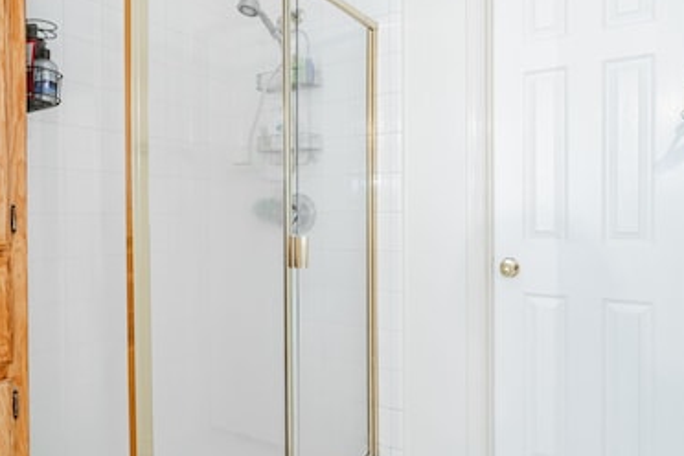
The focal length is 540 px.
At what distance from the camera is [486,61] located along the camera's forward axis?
194 centimetres

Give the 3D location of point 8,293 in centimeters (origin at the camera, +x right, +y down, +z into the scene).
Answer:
(-60, 12, 92)

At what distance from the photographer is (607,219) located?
5.97 feet

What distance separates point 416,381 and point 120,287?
1248mm

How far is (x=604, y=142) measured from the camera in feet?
5.96

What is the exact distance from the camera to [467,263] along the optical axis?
1930 millimetres

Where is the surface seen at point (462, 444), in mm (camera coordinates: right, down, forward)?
(420, 765, 1965)

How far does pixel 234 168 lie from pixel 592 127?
1186 millimetres

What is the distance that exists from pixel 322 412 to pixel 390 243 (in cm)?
67

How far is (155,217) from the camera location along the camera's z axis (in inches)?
46.8

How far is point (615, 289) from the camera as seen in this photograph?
5.97 feet

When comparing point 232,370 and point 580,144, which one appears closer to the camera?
point 232,370

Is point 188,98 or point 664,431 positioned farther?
point 664,431

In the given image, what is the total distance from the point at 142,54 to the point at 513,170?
1332mm

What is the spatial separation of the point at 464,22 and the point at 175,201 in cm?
124

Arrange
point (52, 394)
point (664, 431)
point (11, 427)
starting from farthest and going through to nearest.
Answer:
point (664, 431) > point (52, 394) > point (11, 427)

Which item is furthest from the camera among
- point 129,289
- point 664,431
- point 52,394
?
point 664,431

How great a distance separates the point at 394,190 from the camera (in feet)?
6.78

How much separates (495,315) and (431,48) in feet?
3.25

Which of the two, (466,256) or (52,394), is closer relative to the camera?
(52,394)

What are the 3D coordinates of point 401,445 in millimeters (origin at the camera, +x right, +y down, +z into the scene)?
(218, 821, 2071)

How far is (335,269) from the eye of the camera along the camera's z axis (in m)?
1.91

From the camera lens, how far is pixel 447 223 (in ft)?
6.46
